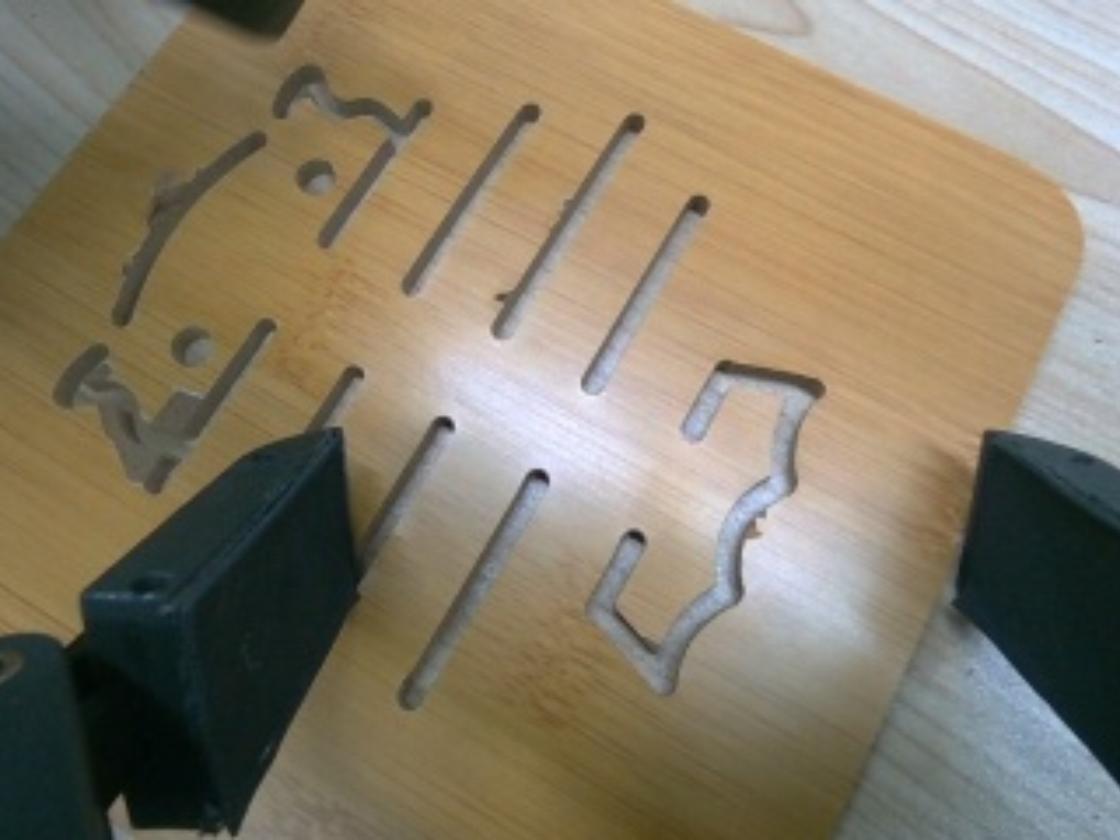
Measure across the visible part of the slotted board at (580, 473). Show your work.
Actual size ≈ 14.2 cm
Edge pixels: (18, 226), (919, 622)
Apparent size = √((919 − 18)² + (622 − 226)²) = 984 px
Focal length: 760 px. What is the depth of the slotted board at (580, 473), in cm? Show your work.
Distance from the camera = focal length × actual size / apparent size = 760 × 14.2 / 984 = 11.0 cm
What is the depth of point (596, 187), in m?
0.115
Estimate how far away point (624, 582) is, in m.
0.101
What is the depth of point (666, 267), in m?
0.112
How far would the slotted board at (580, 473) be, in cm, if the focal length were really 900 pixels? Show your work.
Distance from the camera = focal length × actual size / apparent size = 900 × 14.2 / 984 = 13.0 cm
